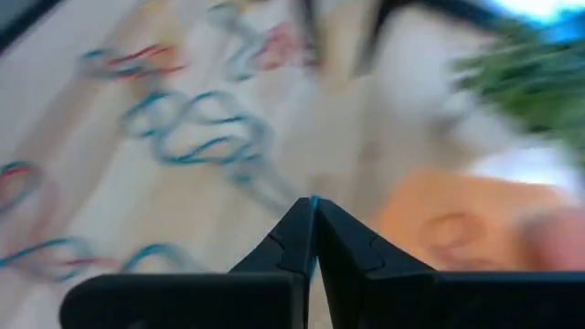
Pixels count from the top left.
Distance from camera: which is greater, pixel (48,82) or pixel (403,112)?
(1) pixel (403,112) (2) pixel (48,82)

1

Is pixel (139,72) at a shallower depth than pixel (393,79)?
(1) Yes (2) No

1

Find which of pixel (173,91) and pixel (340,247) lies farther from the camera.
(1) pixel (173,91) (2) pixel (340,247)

1

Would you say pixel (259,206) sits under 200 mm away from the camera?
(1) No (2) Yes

1

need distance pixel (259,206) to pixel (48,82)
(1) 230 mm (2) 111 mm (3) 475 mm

1

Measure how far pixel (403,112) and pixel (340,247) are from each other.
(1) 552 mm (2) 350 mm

2

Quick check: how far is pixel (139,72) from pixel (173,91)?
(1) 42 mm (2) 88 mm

1

